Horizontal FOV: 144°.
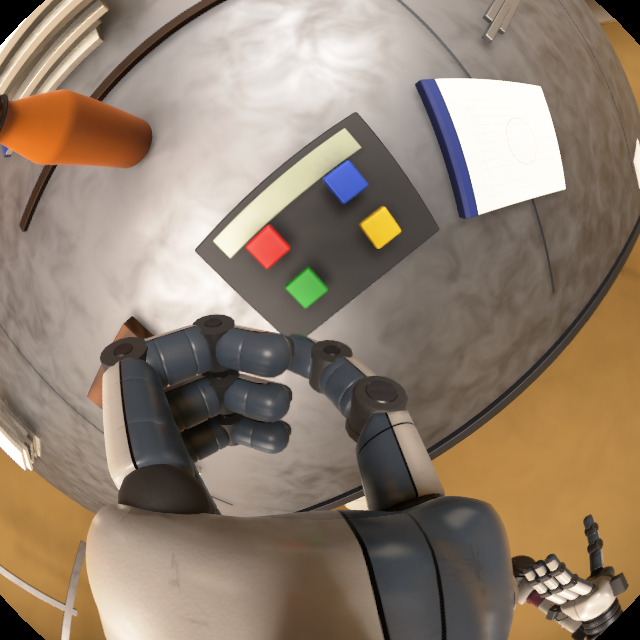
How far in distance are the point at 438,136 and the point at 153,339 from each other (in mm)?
273

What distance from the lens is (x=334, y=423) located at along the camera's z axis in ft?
1.105

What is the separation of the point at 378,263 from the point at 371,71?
19.3cm

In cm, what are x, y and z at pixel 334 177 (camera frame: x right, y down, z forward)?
(1.1, -10.5, 16.7)

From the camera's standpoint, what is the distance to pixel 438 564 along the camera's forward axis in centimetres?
2.0

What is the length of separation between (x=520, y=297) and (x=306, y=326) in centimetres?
30.3

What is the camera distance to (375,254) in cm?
21.3

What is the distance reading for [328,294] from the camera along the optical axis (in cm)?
22.5

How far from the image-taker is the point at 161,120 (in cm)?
15.2

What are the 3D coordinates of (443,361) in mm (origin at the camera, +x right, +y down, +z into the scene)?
(165, 56, 310)

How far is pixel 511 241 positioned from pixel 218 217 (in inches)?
13.09

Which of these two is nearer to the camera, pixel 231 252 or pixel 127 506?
pixel 127 506

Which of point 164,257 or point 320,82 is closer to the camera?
point 320,82

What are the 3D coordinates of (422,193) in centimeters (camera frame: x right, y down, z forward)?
(10.0, -12.3, 21.3)

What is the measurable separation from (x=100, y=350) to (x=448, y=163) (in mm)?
462

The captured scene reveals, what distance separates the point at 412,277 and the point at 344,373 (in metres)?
0.185

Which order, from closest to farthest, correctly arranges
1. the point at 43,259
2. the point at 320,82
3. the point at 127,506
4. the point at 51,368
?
the point at 127,506
the point at 320,82
the point at 43,259
the point at 51,368

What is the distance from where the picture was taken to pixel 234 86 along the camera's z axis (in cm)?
14.9

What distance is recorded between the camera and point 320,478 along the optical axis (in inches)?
16.06

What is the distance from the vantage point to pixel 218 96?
15.2 cm

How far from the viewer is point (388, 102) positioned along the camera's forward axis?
0.556 ft

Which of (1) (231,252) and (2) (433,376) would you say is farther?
(2) (433,376)

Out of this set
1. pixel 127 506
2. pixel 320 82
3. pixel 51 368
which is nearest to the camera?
pixel 127 506
